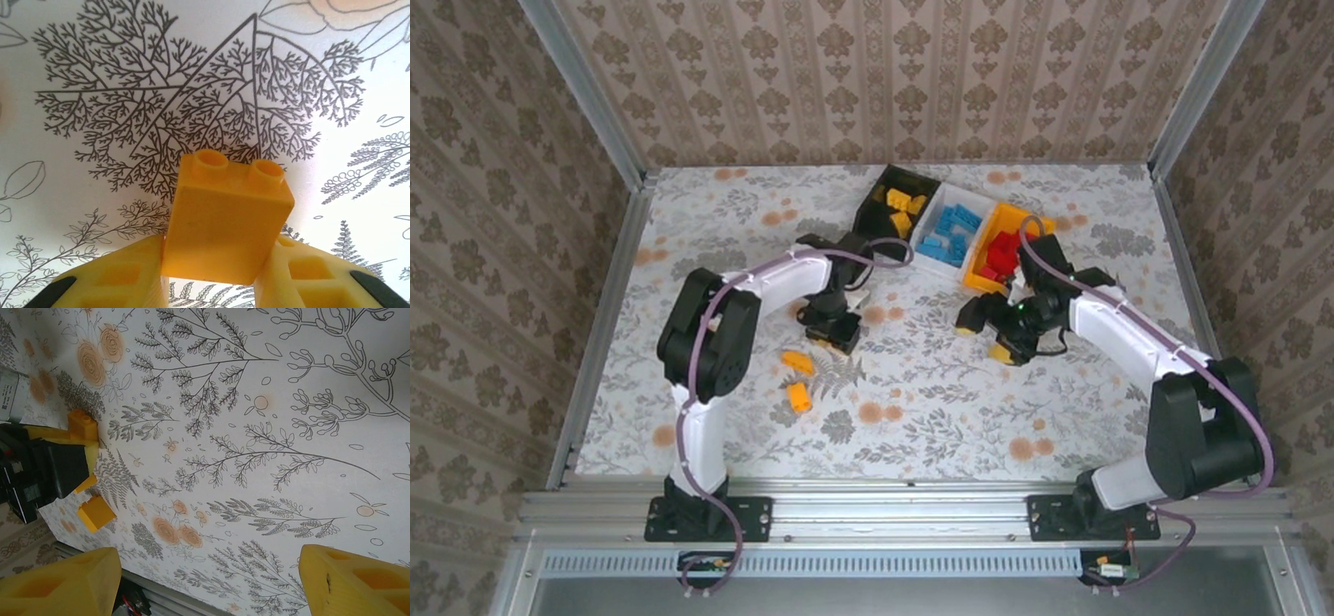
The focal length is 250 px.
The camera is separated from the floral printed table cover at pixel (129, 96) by 6.5 cm.
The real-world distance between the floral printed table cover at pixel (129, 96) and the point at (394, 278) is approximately 13.5 cm.
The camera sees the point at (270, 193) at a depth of 6.5 cm.
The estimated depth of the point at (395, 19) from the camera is 5.7 cm.
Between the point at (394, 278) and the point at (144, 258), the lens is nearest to the point at (144, 258).
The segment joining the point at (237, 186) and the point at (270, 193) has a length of 0.9 cm.
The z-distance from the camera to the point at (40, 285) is 10.7 cm.
